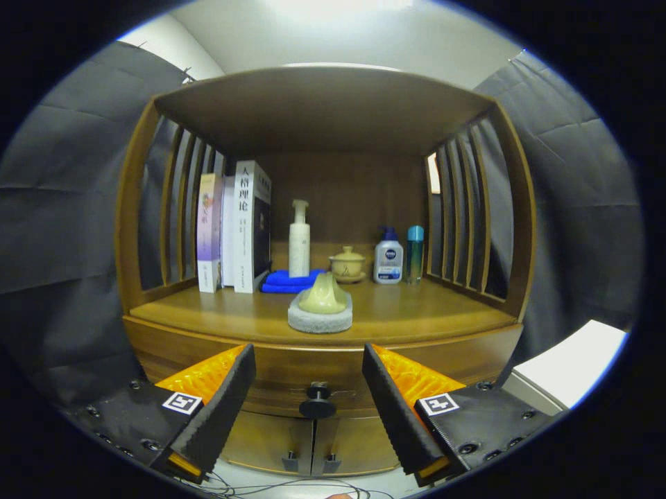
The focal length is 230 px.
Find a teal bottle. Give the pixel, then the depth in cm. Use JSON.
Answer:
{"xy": [415, 253], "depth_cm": 47.0}

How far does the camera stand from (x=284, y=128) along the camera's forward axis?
1.296 feet

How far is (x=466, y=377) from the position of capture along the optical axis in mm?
207

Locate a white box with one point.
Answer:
[566,364]

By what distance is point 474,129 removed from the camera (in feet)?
0.997

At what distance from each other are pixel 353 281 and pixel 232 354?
0.365 m

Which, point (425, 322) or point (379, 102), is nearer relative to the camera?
point (425, 322)

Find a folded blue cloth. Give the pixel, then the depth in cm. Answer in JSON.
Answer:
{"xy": [288, 281], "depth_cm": 38.4}

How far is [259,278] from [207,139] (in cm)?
37.1

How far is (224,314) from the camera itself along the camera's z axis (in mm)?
256

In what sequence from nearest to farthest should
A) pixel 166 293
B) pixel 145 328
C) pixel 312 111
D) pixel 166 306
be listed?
pixel 145 328
pixel 166 306
pixel 166 293
pixel 312 111

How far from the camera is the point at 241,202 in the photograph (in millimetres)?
360

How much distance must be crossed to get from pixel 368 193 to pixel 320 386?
1.617 feet

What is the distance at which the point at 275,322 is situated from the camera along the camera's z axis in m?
0.245

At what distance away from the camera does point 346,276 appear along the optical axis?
464 millimetres

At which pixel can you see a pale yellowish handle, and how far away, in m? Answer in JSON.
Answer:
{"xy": [321, 306], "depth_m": 0.231}

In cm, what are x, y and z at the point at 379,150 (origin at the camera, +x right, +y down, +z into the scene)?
(12.0, -28.7, 51.3)

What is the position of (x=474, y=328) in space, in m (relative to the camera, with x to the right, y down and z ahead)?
(0.173, 0.105, 0.220)

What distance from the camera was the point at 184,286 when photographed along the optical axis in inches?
13.33

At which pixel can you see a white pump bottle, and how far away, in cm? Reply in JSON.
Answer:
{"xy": [300, 239], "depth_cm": 44.7}

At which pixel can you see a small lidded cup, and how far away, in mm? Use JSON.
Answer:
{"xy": [347, 265], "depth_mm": 464}

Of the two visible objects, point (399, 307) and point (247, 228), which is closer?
point (399, 307)

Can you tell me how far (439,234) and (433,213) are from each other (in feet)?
0.208
